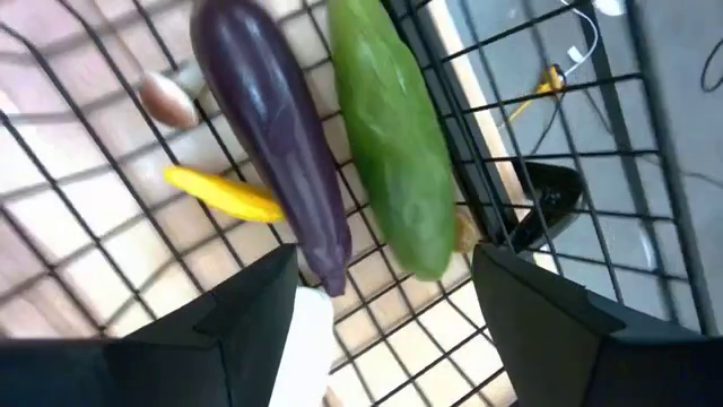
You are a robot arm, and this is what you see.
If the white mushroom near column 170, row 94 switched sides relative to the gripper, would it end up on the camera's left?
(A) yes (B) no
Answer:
(B)
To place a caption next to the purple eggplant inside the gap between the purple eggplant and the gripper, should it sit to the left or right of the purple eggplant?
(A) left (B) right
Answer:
(B)
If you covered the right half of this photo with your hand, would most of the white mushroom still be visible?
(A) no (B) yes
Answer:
(B)
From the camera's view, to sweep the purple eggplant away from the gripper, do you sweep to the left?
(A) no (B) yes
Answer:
(B)
